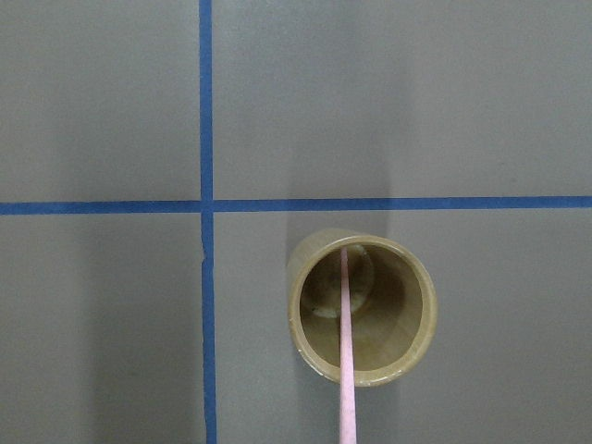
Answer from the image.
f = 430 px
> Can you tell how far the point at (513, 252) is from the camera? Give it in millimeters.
369 millimeters.
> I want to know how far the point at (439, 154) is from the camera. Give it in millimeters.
363 millimeters.
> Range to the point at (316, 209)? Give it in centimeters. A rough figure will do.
36 centimeters.
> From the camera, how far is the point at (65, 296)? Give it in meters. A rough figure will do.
0.35 meters.
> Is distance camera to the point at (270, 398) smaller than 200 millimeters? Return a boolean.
False
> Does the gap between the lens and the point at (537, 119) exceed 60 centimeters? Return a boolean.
False
